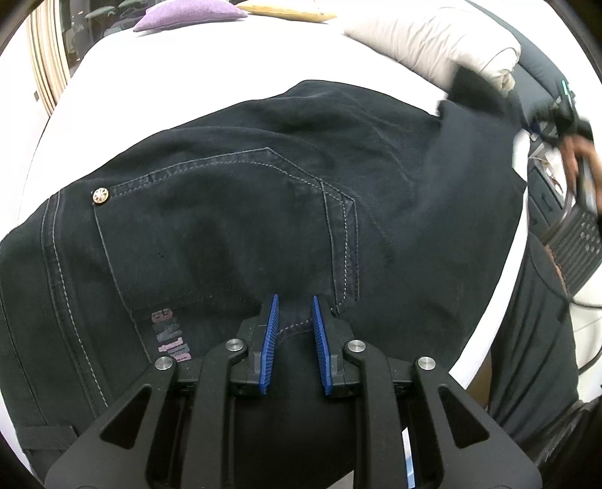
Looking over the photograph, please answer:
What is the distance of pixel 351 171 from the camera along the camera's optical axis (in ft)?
0.565

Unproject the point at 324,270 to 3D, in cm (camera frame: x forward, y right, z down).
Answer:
(13.9, 1.6, 1.5)

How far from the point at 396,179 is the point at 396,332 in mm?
123

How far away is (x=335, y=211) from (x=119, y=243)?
139 mm

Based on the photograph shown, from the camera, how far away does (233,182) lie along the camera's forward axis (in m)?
0.142

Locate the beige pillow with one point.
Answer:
[433, 38]

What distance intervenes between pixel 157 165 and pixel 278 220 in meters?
0.094

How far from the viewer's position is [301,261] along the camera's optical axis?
13.8cm

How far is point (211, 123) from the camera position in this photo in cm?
15.6

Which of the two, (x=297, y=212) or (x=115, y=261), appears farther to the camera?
(x=297, y=212)

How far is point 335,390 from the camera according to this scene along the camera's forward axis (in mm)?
64

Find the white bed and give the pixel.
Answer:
(124, 87)

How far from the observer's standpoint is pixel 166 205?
0.412 ft

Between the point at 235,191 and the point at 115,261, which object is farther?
the point at 235,191

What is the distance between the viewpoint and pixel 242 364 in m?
0.071

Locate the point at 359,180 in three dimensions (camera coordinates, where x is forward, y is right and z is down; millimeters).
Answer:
(170, 48, -50)

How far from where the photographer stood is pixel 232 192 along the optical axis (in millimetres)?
139
